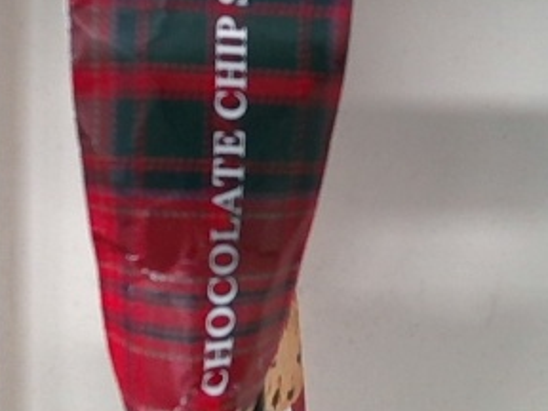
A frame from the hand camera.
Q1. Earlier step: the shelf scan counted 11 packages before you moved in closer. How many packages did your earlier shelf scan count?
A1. 11 packages

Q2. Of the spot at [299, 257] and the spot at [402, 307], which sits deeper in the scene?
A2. The spot at [402, 307]

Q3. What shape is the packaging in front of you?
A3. It is long and narrow, tapering toward the bottom of the view.

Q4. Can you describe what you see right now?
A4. I see a shiny red and green tartan package with chocolate chip lettering running up it, against a plain pale background.

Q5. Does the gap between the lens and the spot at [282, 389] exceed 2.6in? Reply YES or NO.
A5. YES

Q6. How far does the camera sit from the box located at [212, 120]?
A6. 3.5in

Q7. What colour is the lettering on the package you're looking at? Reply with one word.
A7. White

